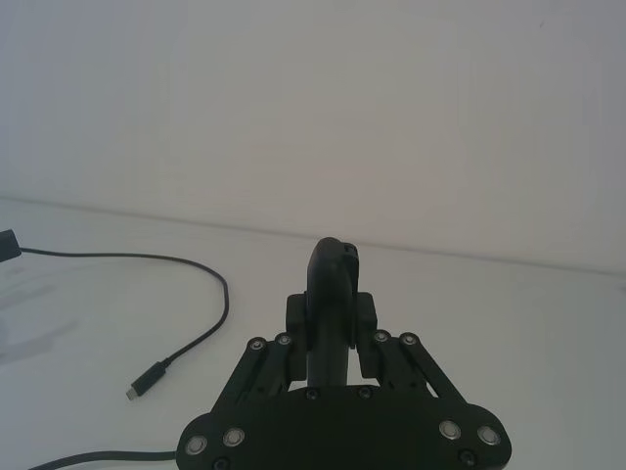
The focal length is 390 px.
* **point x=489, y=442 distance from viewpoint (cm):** 9.8
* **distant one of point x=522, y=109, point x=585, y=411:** point x=522, y=109
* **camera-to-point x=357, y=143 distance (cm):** 51.5
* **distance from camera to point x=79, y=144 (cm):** 60.3
